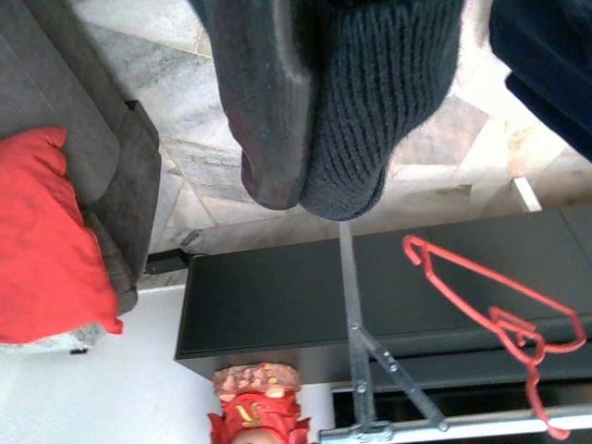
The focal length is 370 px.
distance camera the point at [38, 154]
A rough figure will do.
51 cm

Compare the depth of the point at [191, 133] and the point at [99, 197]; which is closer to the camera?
the point at [99, 197]

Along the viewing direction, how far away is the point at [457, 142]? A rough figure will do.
110 cm

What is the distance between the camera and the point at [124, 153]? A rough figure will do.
77 cm

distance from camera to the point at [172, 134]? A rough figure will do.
104 cm

